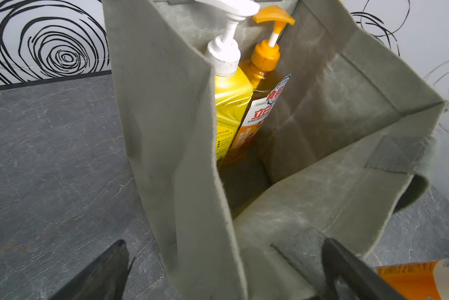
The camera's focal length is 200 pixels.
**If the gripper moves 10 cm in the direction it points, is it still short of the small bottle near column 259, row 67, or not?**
yes

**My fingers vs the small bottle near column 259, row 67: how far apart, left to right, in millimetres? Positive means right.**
46

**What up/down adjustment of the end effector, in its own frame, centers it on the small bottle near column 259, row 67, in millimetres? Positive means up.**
41

